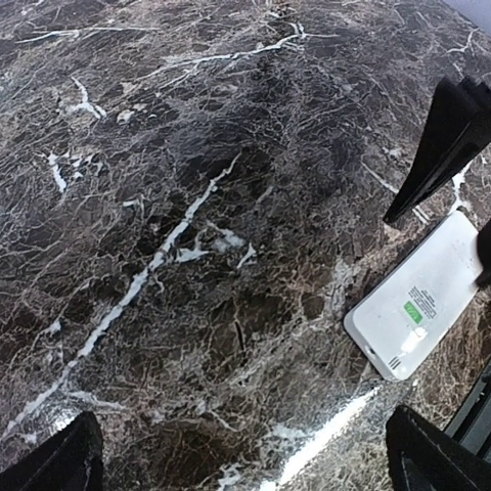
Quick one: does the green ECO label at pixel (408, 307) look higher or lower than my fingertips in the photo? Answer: The green ECO label at pixel (408, 307) is higher in the photo.
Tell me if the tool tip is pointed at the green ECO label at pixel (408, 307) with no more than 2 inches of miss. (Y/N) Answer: N
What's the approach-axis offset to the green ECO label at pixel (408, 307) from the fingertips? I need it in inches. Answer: 4.1 inches more.
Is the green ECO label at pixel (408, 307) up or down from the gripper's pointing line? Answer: It's down in the gripper's frame.
